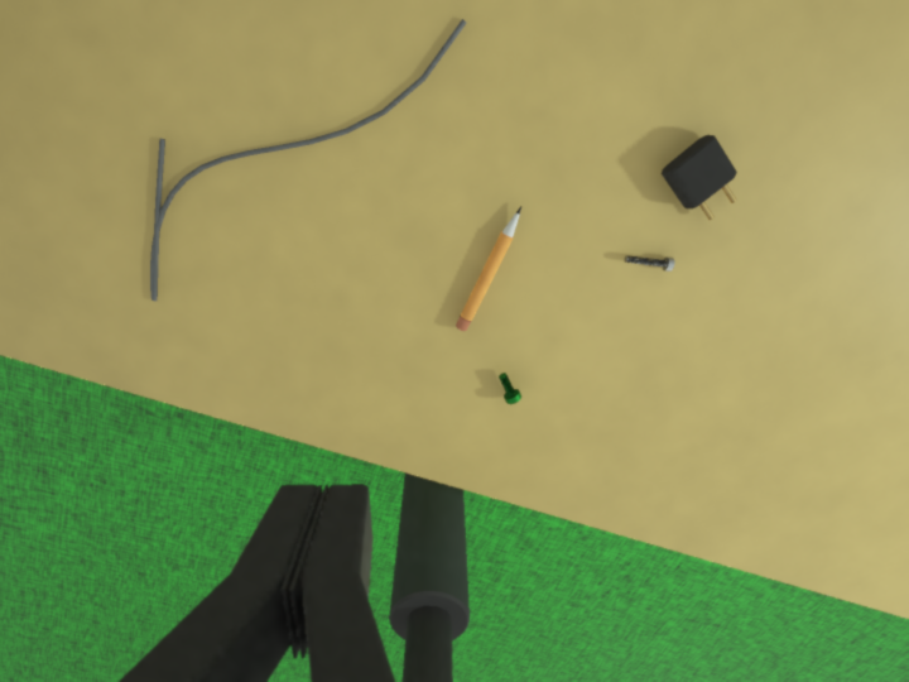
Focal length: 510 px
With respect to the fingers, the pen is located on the right.
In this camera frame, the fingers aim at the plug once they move up.
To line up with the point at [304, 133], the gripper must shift left.
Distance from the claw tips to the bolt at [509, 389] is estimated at 13.0 inches.
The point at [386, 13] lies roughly 13.1 inches from the fingertips.
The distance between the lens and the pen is 15.8 inches.
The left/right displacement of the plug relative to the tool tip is 8.4 inches right.
